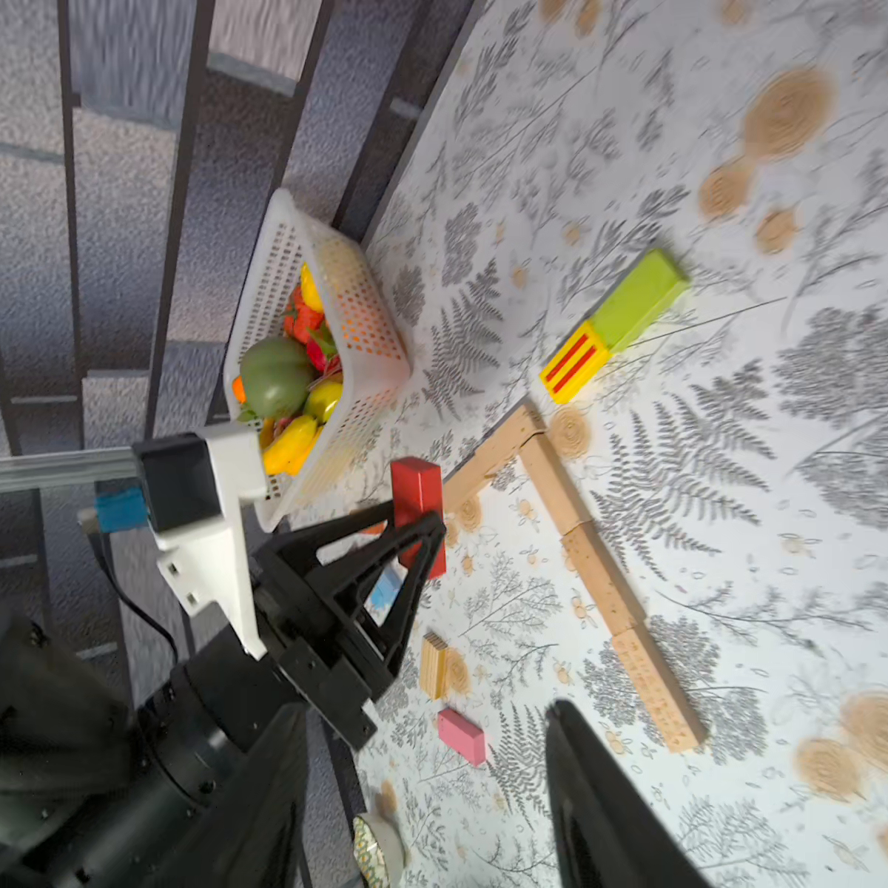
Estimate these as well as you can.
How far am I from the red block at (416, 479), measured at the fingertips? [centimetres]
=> Approximately 17.8 centimetres.
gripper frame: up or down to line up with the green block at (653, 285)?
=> Move the gripper up.
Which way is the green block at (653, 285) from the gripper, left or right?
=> Right, no doubt.
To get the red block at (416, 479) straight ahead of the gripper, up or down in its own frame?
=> The gripper should go down.
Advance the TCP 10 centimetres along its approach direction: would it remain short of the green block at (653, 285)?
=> yes
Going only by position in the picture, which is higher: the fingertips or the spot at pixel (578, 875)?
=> The fingertips are higher in the picture.
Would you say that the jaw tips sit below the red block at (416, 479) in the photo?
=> Yes.
